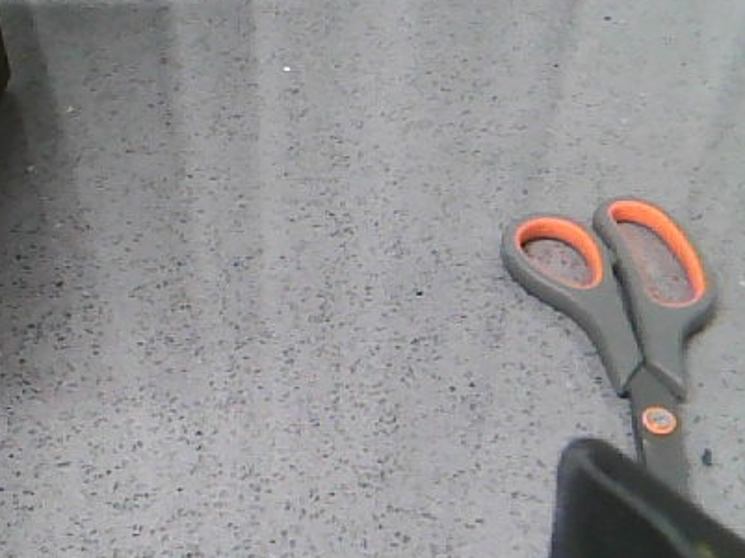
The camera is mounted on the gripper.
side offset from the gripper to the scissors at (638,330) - 14 centimetres to the right
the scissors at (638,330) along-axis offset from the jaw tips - 21 centimetres
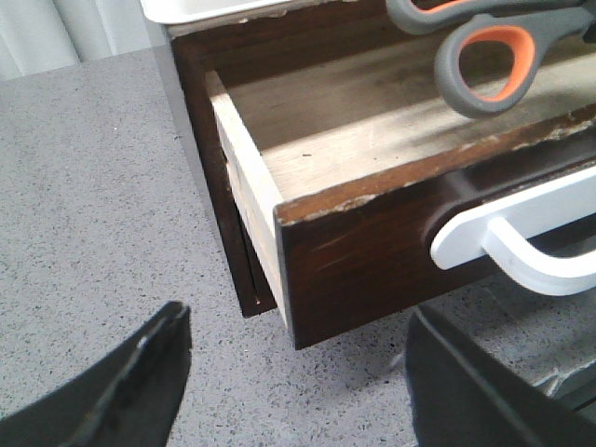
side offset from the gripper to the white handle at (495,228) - 7 centimetres to the right
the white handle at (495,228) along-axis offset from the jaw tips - 5 centimetres
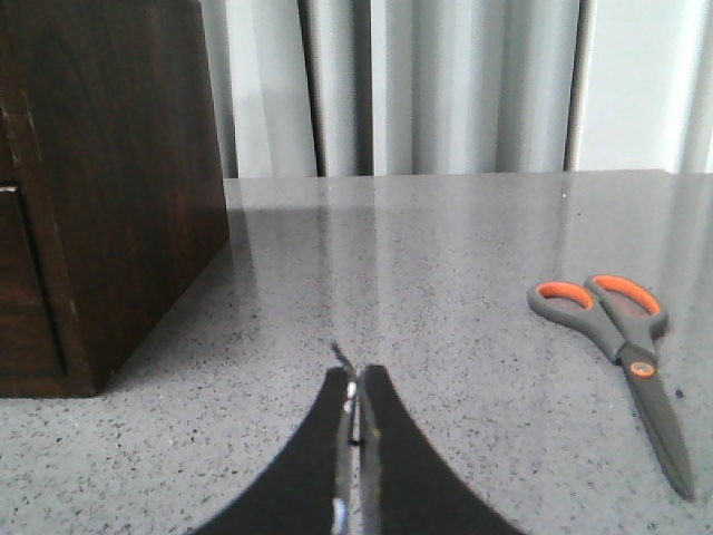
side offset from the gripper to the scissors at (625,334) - 15 centimetres to the right
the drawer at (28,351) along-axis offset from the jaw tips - 14 centimetres
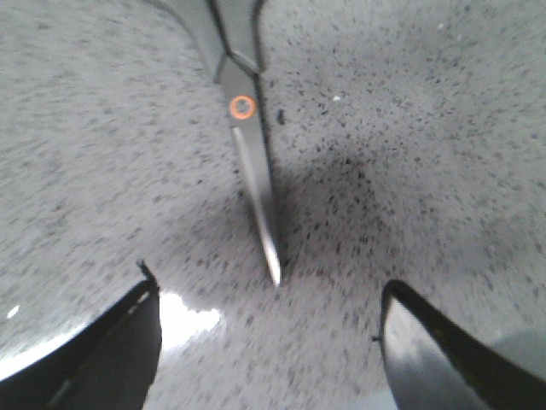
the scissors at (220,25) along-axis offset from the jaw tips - 11 centimetres
